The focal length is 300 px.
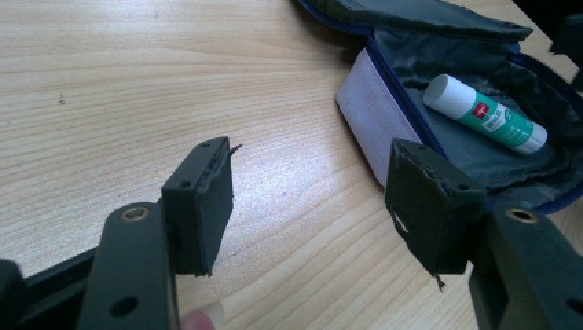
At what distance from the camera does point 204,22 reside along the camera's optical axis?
0.191 metres

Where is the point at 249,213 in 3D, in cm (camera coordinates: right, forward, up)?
(-2.0, 14.1, -2.3)

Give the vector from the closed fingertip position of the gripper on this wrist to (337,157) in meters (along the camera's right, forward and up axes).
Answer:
(0.023, 0.071, 0.000)

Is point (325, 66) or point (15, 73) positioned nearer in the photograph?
point (15, 73)

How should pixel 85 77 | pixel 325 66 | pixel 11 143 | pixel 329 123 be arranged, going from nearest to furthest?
pixel 11 143 → pixel 85 77 → pixel 329 123 → pixel 325 66

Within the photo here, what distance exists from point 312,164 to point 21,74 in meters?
0.143

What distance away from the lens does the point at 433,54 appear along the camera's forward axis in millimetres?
238

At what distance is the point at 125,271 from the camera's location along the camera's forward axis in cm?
5.6

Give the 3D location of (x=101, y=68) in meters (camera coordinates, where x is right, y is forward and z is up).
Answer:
(-0.096, 0.149, 0.049)

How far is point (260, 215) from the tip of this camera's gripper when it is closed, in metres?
0.050

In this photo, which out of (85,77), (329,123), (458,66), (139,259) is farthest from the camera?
(458,66)

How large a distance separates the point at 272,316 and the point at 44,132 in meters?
0.123

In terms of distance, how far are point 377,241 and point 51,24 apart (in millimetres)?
202

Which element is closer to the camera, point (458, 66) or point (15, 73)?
point (15, 73)

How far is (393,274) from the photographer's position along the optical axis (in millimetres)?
155

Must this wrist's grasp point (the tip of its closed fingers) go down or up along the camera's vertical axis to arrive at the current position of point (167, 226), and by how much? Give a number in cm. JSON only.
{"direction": "down", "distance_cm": 2.0}

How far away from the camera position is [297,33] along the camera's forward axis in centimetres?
22.2

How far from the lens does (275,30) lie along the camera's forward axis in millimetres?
213

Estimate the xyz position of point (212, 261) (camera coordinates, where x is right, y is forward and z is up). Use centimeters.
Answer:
(-2.3, 8.6, -2.8)

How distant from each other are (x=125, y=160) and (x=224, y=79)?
0.241ft

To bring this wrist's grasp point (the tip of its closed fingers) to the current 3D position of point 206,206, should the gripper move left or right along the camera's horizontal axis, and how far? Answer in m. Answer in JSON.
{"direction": "left", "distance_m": 0.027}

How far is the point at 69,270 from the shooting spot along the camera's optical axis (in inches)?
2.54

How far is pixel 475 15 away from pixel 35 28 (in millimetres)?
323

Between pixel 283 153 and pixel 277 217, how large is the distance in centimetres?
3.8

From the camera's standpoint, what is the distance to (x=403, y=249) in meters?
0.165

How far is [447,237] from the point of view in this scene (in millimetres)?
76

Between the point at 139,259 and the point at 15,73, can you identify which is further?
the point at 15,73
